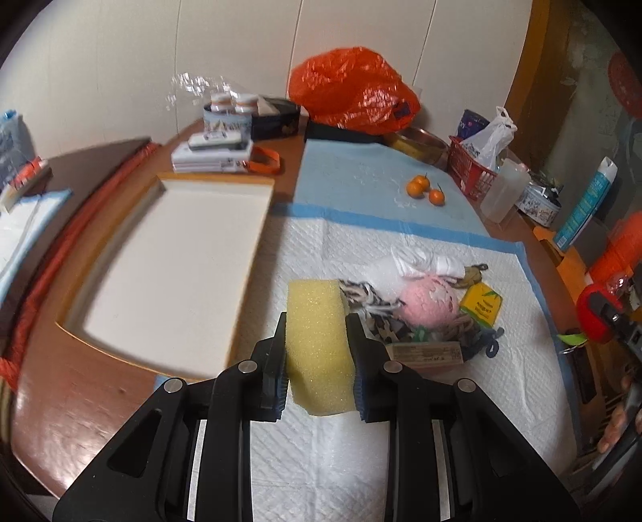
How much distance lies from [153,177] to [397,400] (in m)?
0.430

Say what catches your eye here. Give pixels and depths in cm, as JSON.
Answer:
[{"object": "white tray", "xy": [169, 273], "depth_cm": 24.7}, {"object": "yellow sponge", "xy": [317, 341], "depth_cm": 9.2}]

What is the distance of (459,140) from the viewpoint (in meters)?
0.577

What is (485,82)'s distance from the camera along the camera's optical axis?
545mm

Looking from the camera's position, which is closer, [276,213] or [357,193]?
[276,213]

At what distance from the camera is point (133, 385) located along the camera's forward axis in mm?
160

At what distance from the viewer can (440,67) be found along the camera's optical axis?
0.542m

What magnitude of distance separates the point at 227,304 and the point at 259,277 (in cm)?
4.8

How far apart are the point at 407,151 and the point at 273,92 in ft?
1.527

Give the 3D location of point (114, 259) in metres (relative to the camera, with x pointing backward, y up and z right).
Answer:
(-0.241, 0.004, -0.264)

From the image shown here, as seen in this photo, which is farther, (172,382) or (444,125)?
(444,125)

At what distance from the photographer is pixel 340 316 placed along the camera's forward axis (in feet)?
0.337

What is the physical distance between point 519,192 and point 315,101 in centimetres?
49.9

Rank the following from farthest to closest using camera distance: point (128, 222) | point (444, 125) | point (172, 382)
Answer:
point (444, 125)
point (128, 222)
point (172, 382)

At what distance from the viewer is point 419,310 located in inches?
8.98

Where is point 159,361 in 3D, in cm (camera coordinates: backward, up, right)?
(-18.2, -9.1, -14.7)

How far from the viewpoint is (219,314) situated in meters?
0.228

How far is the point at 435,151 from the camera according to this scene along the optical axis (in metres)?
0.513
